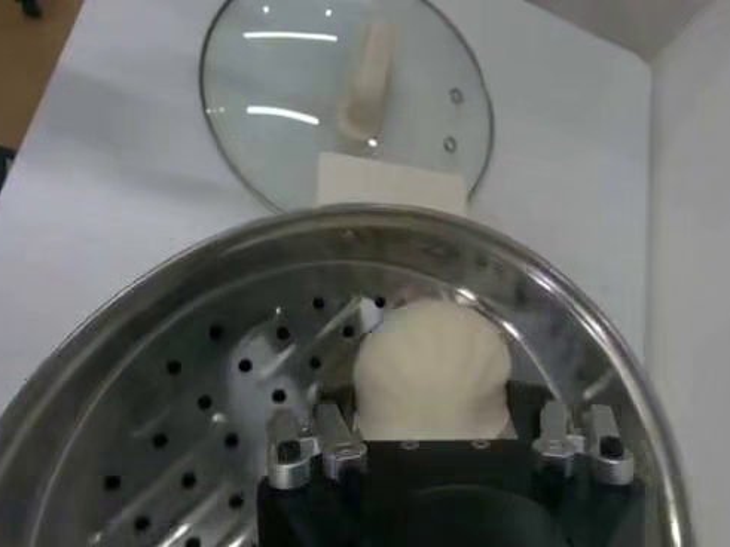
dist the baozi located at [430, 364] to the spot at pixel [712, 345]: 36.8 centimeters
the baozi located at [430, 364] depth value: 22.4 centimeters
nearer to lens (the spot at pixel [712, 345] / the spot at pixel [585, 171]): the spot at pixel [712, 345]
